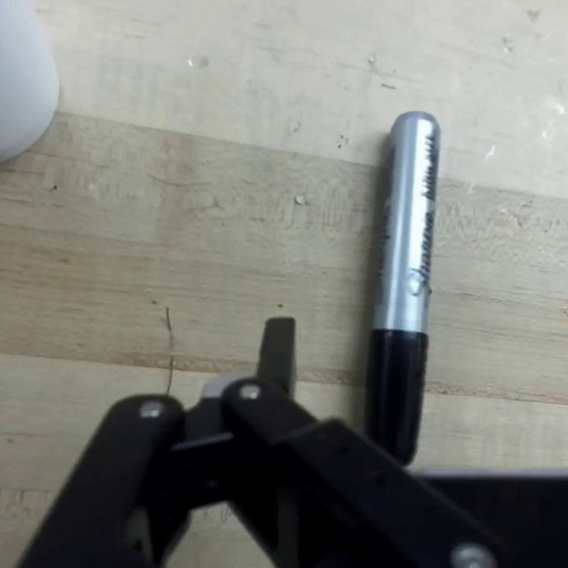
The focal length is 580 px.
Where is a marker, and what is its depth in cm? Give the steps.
Location: (398, 336)
Edge pixels: (379, 285), (430, 289)
Size in the image = sqrt((430 - 379)^2 + (289 - 285)^2) = 51 px
Real size ≈ 2.0 cm
Depth = focal length * real size / size in the image = 580 * 2.0 / 51 = 22.7 cm
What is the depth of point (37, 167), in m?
0.217
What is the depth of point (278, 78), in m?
0.242
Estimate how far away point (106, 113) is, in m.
0.224
